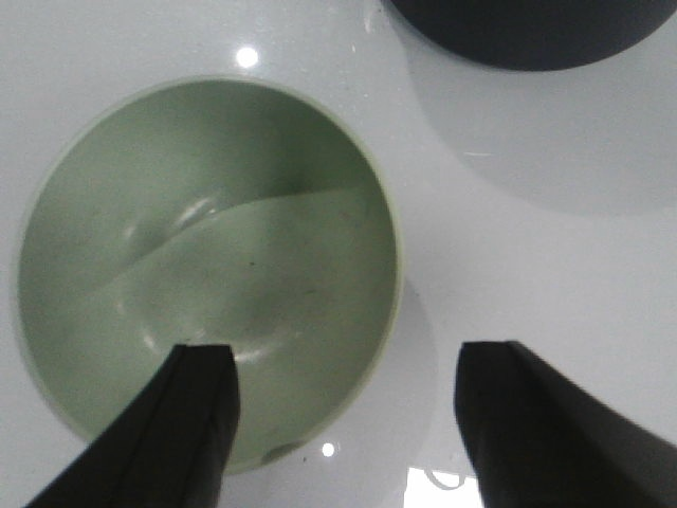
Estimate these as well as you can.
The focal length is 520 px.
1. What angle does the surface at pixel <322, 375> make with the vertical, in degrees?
35
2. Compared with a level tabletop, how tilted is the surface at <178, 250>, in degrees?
13
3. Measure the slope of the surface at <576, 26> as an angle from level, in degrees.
88
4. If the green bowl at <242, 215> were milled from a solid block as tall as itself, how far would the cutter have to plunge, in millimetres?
54
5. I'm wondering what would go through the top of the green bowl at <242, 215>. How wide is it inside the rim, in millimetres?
130
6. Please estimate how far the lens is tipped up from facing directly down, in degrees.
9
